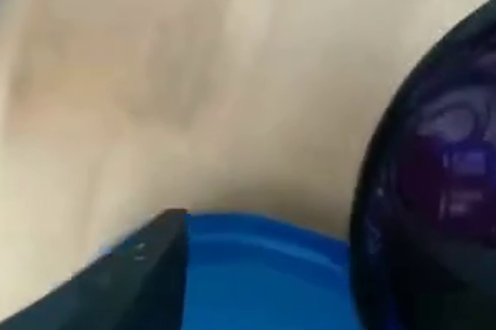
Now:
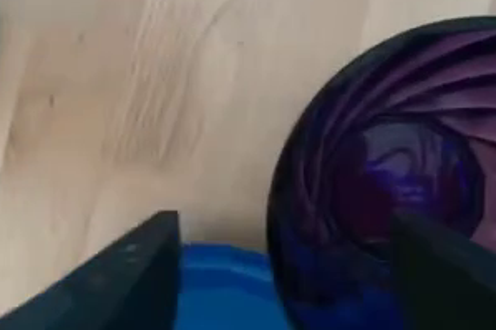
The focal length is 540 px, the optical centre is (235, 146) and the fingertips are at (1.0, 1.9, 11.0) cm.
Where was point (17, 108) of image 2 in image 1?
[22, 54]
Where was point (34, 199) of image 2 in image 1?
[40, 156]
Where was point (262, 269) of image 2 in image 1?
[297, 243]
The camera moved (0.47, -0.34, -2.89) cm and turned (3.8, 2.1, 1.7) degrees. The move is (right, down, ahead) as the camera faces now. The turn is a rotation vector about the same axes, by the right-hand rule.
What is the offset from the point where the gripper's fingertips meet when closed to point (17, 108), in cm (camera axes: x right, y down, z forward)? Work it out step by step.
Same point in image 1: (22, 54)
Lens distortion: small
Without the rotation = (22, 54) rotated by (-3.8, -2.1, -1.7) degrees = (-1, 96)
Parallax in x = -1 − 17 = -18 px
Pixels from centre = -1 − 235 = -236 px
Depth = (focal length × move right − pixels from centre × move ahead) ÷ parallax = (540 × 0.47 − (-236) × (-2.89)) ÷ (-18) = (253.8 − 682.04) ÷ (-18) = -428.24 ÷ (-18) = 23.8 cm
Right of the camera = (x − centre x) × depth ÷ focal length = (17 − 235) × 23.8 ÷ 540 = -9.6 cm
Down from the camera = (y − centre y) × depth ÷ focal length = (108 − 146) × 23.8 ÷ 540 = -1.7 cm
From the fingertips = (right, down, depth) − fingertips = (-9.6, -1.7, 23.8) − (1.0, 1.9, 11.0) = (-10.6, -3.6, 12.8) cm
Between the fingers? no
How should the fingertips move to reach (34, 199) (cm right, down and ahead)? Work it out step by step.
Same point in image 1: (40, 156)
Lens distortion: small
Without the rotation = (40, 156) rotated by (-3.8, -2.1, -1.7) degrees = (17, 199)
Parallax in x = 17 − 34 = -17 px
Pixels from centre = 17 − 235 = -218 px
Depth = (focal length × move right − pixels from centre × move ahead) ÷ parallax = (540 × 0.47 − (-218) × (-2.89)) ÷ (-17) = (253.8 − 630.02) ÷ (-17) = -376.22 ÷ (-17) = 22.1 cm
Right of the camera = (x − centre x) × depth ÷ focal length = (34 − 235) × 22.1 ÷ 540 = -8.2 cm
Down from the camera = (y − centre y) × depth ÷ focal length = (199 − 146) × 22.1 ÷ 540 = 2.2 cm
From the fingertips = (right, down, depth) − fingertips = (-8.2, 2.2, 22.1) − (1.0, 1.9, 11.0) = (-9.2, 0.3, 11.1) cm
Between the fingers? no
